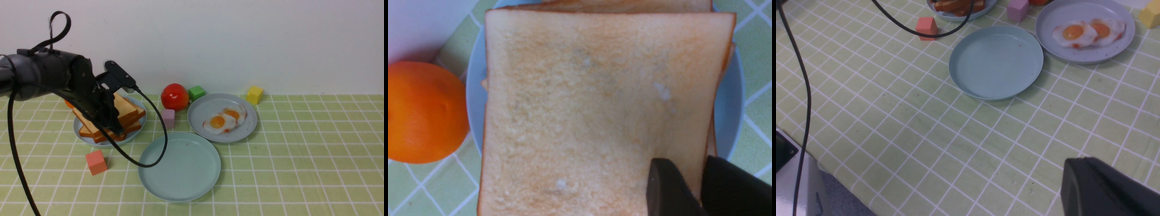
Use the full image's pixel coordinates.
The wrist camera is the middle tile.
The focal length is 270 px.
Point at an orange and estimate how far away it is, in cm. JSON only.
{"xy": [421, 110], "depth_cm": 18.6}
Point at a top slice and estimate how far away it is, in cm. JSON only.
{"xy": [598, 105], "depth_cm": 12.0}
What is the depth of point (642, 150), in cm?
11.9
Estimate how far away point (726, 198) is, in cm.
9.8
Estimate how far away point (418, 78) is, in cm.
19.0
